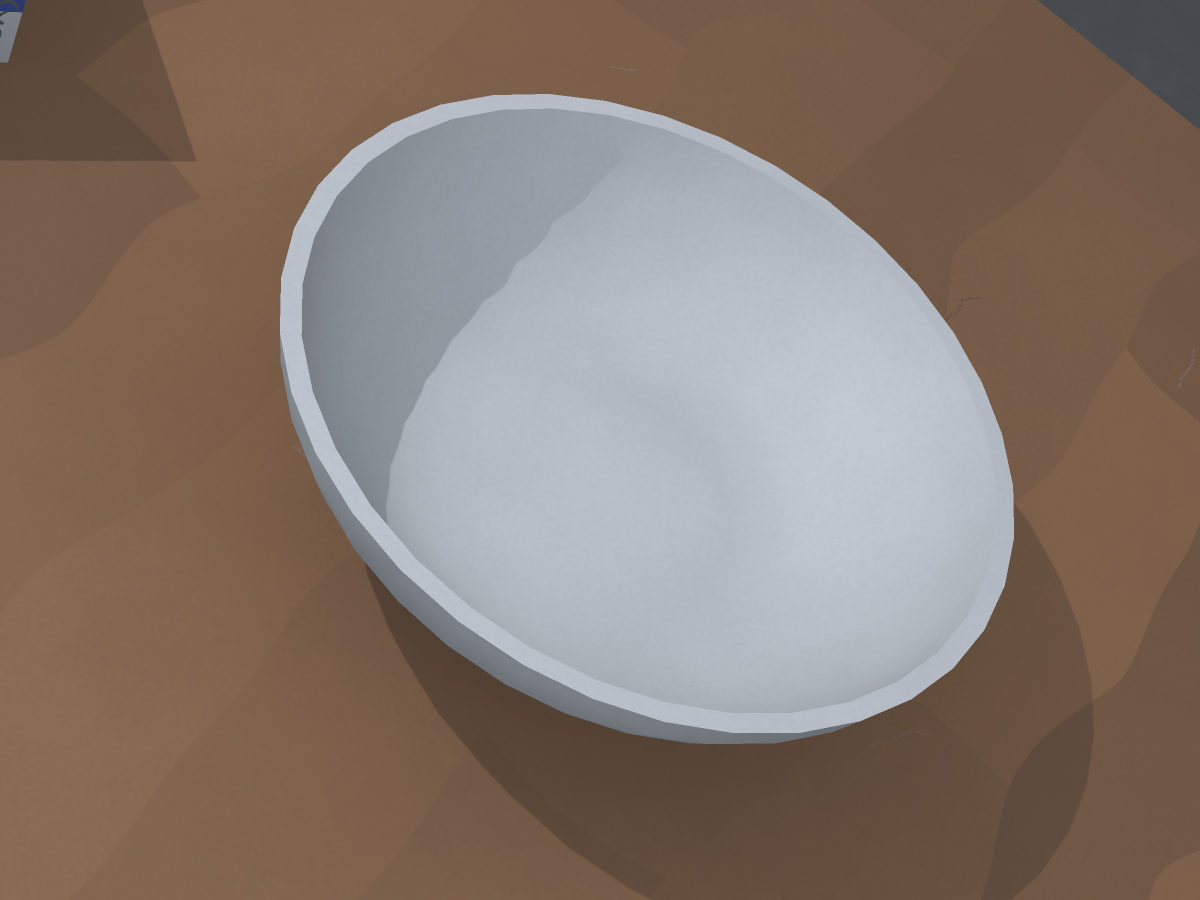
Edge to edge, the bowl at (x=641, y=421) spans 110 millimetres.
